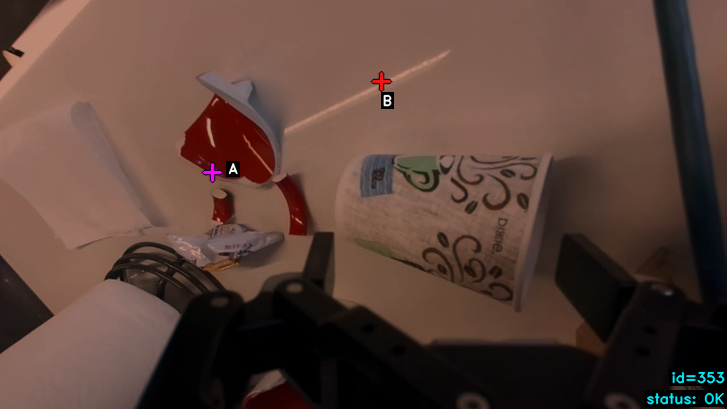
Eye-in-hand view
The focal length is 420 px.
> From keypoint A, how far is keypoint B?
roughly 15.4 centimeters
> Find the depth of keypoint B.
roughly 27.1 centimeters
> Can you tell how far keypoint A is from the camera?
roughly 32.8 centimeters
